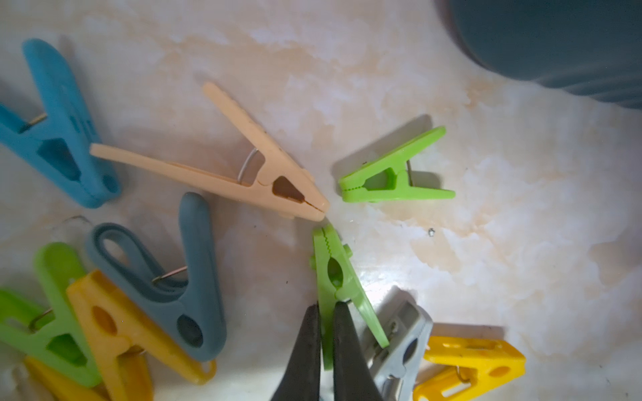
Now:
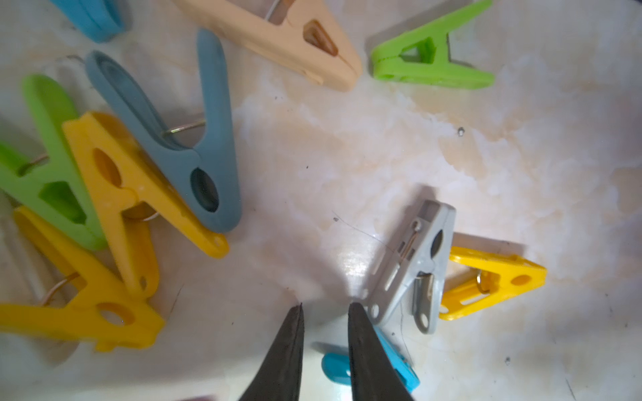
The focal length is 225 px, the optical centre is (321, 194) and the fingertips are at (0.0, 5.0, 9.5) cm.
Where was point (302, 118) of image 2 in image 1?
[279, 241]
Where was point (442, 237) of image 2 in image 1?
[417, 344]
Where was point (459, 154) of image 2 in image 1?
[431, 252]
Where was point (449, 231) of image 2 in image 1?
[425, 339]
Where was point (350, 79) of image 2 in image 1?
[317, 217]
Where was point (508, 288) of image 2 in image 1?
[486, 381]
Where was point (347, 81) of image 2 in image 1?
[314, 219]
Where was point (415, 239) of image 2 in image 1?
[391, 340]
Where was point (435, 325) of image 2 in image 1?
out of view
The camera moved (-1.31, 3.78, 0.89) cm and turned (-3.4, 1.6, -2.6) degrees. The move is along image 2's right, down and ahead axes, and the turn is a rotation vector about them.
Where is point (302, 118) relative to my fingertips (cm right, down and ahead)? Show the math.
Match in image 1: (279, 241)
Lens distortion: small
Corrected for the turn = (279, 241) rotated by (3.4, -1.6, 2.6) degrees = (271, 225)
Shift in y = 225 - 118 = 107 px
Pixels from centre = 225 - 194 = 31 px
Depth = (focal length * move down - pixels from centre * move ahead) / shift = (225 * 3.78 - 31 * 0.89) / 107 = (850.5 - 27.59) / 107 = 822.91 / 107 = 7.7 cm
Right of the camera ≈ -0.7 cm
Down from the camera ≈ -2.4 cm
From the fingertips = (right, down, depth) - fingertips = (-0.7, -2.4, 7.7) - (0.0, 5.0, 9.5) = (-0.7, -7.4, -1.8) cm
Between the fingers? no
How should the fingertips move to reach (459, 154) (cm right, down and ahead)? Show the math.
Match in image 1: (431, 252)
Lens distortion: small
Corrected for the turn = (431, 252) rotated by (3.4, -1.6, 2.6) degrees = (420, 242)
Shift in y = 242 - 154 = 88 px
Pixels from centre = 242 - 194 = 48 px
Depth = (focal length * move down - pixels from centre * move ahead) / shift = (225 * 3.78 - 48 * 0.89) / 88 = (850.5 - 42.72) / 88 = 807.78 / 88 = 9.2 cm
Right of the camera = (x - centre x) * depth / focal length = (459 - 321) * 9.2 / 225 = 5.6 cm
Down from the camera = (y - centre y) * depth / focal length = (154 - 194) * 9.2 / 225 = -1.6 cm
From the fingertips = (right, down, depth) - fingertips = (5.6, -1.6, 9.2) - (0.0, 5.0, 9.5) = (5.6, -6.6, -0.3) cm
Between the fingers? no
